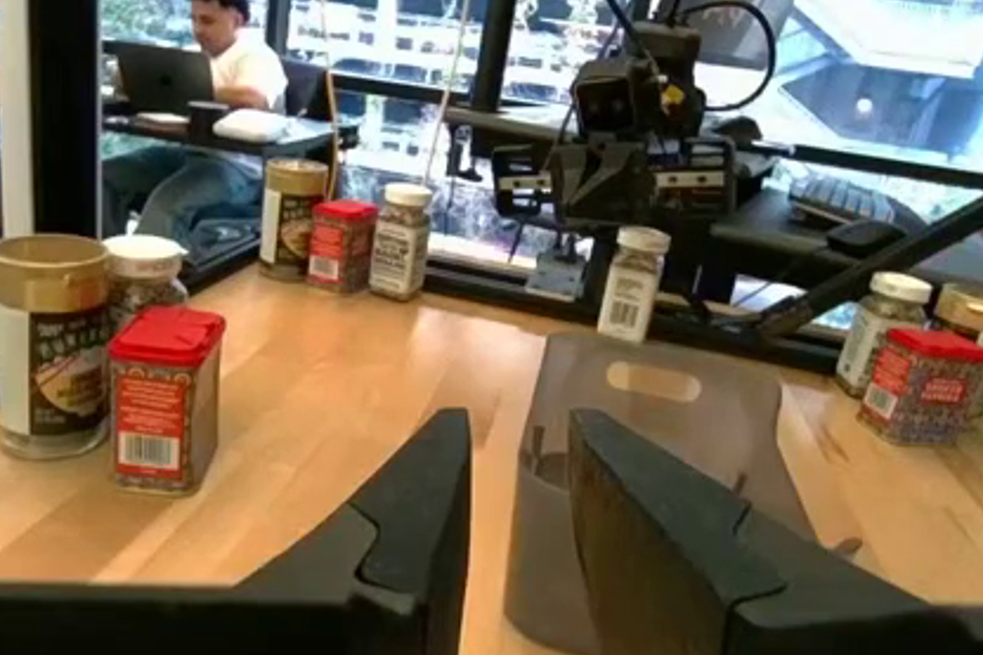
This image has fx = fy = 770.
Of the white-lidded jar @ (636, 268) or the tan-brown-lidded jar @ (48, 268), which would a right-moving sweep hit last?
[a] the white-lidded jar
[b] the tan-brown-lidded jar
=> [a] the white-lidded jar
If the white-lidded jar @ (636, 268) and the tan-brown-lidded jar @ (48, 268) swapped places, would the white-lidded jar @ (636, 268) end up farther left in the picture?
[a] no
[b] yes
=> [b] yes
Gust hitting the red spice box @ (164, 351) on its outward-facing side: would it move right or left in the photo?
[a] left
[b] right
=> [b] right
